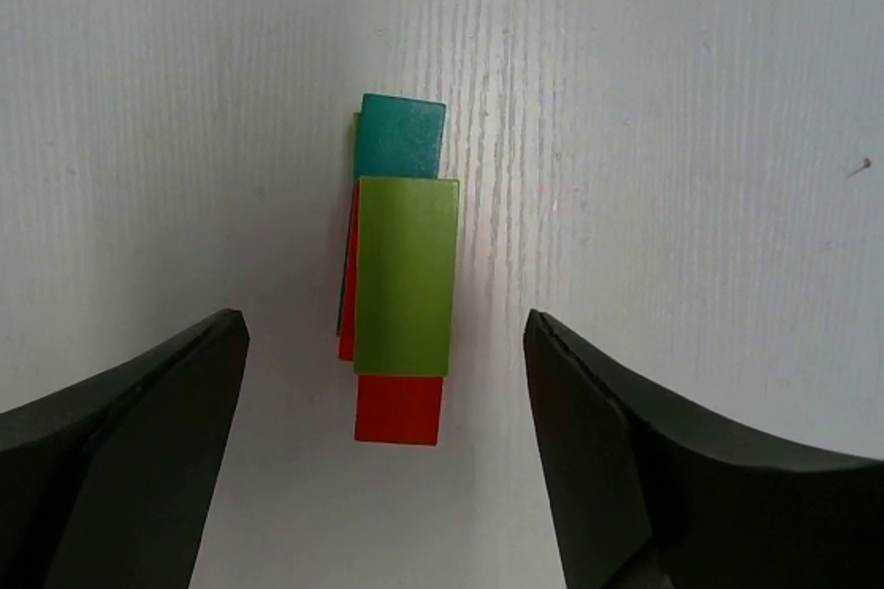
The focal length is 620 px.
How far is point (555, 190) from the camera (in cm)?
22.5
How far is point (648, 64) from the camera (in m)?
0.220
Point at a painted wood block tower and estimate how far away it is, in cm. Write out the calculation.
Location: (398, 410)
Edge pixels: (388, 443), (407, 99)
Size in pixels = √((407 − 388)² + (443 − 99)²) = 345 px
Physical size ≈ 10.1 cm
Depth = focal length × physical size / size in pixels = 620 × 10.1 / 345 = 18.2 cm
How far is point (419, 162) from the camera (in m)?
0.185
